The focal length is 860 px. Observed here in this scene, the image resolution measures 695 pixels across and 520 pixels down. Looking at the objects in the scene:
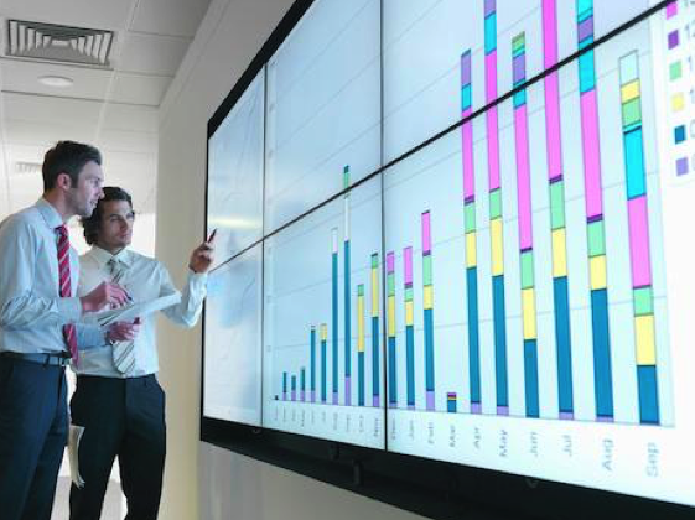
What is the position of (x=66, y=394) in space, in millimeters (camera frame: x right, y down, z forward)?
(-783, 374, 2415)

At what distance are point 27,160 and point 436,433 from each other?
513 cm

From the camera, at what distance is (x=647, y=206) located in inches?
37.1

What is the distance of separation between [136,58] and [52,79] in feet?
1.85

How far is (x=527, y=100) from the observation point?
3.89ft

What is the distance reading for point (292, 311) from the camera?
7.05 ft

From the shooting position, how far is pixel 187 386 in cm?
350

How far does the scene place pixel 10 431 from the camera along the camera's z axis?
222 cm

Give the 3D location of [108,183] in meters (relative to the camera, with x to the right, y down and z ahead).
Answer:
(-1.81, -0.58, 6.51)

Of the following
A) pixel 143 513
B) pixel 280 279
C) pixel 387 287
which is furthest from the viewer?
pixel 143 513

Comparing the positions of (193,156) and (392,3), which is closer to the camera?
(392,3)

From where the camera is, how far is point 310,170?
2042 mm

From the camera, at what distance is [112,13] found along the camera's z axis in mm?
3573

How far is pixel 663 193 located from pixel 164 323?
11.7 feet

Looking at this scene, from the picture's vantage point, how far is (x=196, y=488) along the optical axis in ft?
10.7

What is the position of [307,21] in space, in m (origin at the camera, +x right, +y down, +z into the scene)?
(-0.10, -0.59, 2.13)

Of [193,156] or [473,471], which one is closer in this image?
[473,471]

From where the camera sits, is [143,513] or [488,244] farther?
[143,513]

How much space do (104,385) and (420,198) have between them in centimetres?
162

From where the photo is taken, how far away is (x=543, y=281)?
113 centimetres

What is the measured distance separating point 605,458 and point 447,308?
42 centimetres

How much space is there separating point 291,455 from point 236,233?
824 mm

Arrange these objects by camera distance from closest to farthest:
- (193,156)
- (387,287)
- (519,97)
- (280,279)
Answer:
(519,97) → (387,287) → (280,279) → (193,156)
